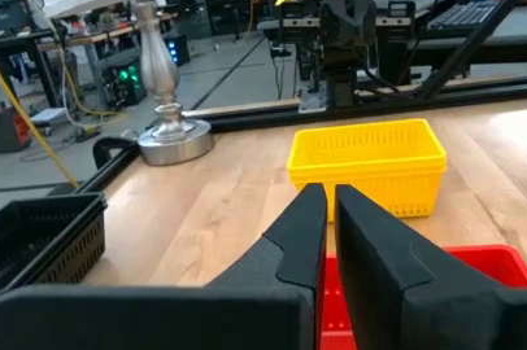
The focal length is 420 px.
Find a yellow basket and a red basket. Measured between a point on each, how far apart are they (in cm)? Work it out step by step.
Yellow basket: at (369, 145), depth ≈ 51.7 cm
Red basket: at (496, 259), depth ≈ 25.4 cm
Difference in the image plane ≈ 6.8 cm
Depth difference = 51.7 - 25.4 = 26.3 cm
Total distance = sqrt(difference in the image plane^2 + depth difference^2) = sqrt(6.8^2 + 26.3^2) = 27.2 cm
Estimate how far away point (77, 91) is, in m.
4.669
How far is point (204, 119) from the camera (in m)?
0.832
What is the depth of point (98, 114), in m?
4.504
